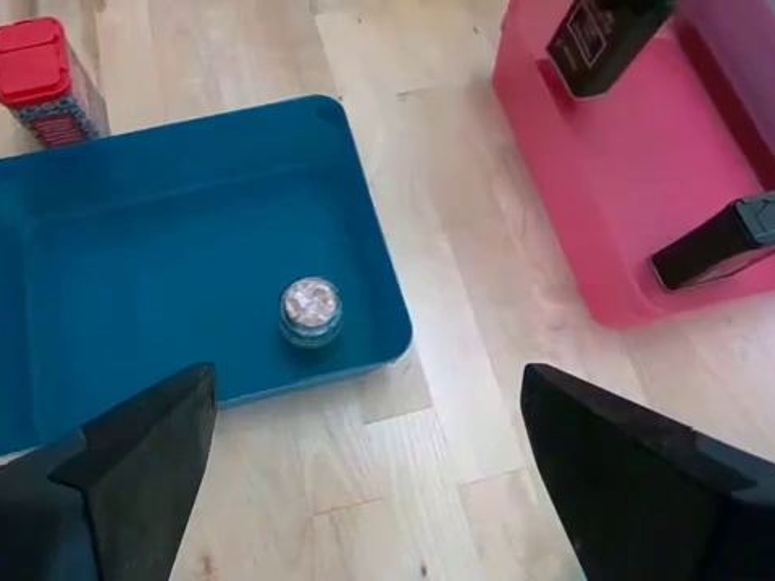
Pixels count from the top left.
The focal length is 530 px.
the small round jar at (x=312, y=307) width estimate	35 millimetres.
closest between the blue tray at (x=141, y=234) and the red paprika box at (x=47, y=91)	The red paprika box.
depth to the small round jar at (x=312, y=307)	307 millimetres.
